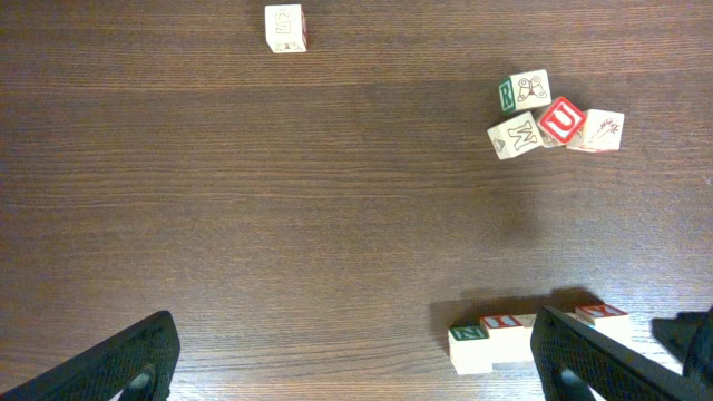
<question>Sliding a ruler held flat across the picture from its top edge downward, which of the cube located at (285, 27) or the pale block located at (514, 135) does the ruler reach first?</question>
<answer>the cube</answer>
<question>If the items were listed from top to bottom as they appear in the image, would the pale block located at (514, 135) come after the cube located at (285, 27)?</question>
<answer>yes</answer>
<question>Between the claim that the pale block located at (514, 135) is further left than the cube located at (285, 27) and the claim that the cube located at (285, 27) is further left than the pale block located at (514, 135), which is correct, the first claim or the second claim?</question>
<answer>the second claim</answer>
<question>To list the cube located at (285, 27) ahead of the pale block located at (514, 135) when naming things across the image from one edge to the other, which edge, left or right, do you begin at?</question>
<answer>left</answer>
